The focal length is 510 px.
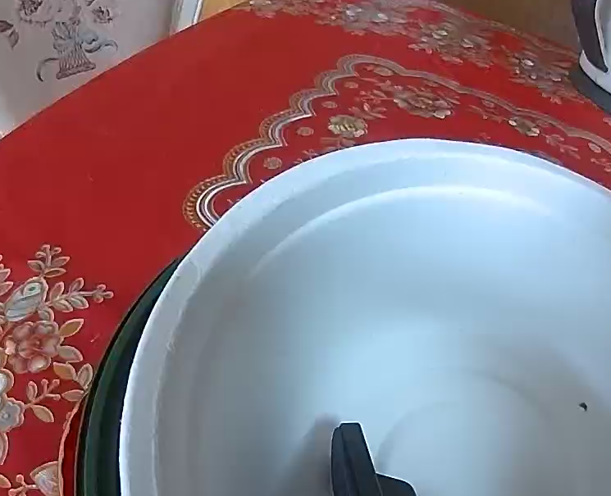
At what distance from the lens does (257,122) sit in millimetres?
332

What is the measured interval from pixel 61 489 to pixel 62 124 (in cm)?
26.0

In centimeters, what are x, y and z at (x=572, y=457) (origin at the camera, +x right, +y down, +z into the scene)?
(8.0, 5.9, 12.5)

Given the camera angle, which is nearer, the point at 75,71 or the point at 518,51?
the point at 518,51

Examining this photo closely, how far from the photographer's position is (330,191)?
11.6 centimetres

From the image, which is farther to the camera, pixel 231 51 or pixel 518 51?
pixel 518 51

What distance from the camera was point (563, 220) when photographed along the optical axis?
0.13 m

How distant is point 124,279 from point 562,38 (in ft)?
3.25

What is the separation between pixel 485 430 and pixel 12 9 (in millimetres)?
712

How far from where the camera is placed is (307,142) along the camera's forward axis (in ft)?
1.04

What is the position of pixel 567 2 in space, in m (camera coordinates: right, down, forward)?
(0.513, -0.502, 0.819)

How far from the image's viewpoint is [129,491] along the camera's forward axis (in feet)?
0.22

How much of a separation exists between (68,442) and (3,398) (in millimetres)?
38

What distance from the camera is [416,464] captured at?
0.406ft

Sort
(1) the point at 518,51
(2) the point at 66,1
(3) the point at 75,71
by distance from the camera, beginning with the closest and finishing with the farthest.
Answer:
1. (1) the point at 518,51
2. (2) the point at 66,1
3. (3) the point at 75,71

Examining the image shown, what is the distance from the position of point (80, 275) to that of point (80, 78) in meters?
0.57

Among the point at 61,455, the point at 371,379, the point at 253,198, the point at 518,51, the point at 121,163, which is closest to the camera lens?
the point at 253,198

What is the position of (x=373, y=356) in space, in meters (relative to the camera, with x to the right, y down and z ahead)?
(0.018, 0.029, 0.133)

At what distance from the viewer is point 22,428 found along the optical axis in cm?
16.5

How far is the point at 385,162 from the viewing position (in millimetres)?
121

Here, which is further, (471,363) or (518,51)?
(518,51)

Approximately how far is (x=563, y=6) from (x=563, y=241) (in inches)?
37.82

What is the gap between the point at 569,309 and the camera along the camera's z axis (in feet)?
0.43
